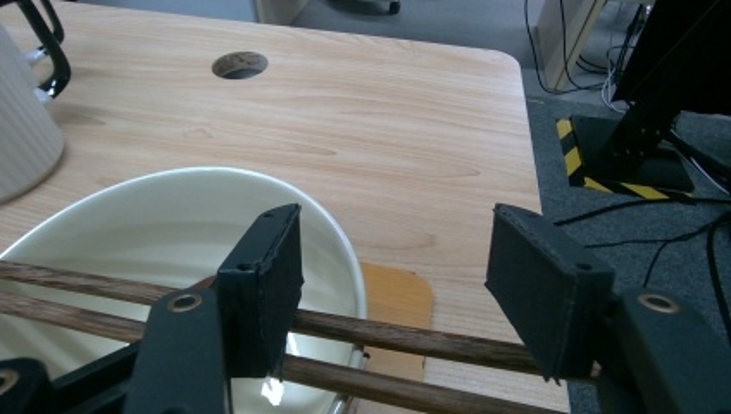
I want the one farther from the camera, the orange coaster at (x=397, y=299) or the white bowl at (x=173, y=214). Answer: The orange coaster
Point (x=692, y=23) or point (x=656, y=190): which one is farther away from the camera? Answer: Point (x=656, y=190)
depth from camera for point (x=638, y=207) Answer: Approximately 1.043 meters
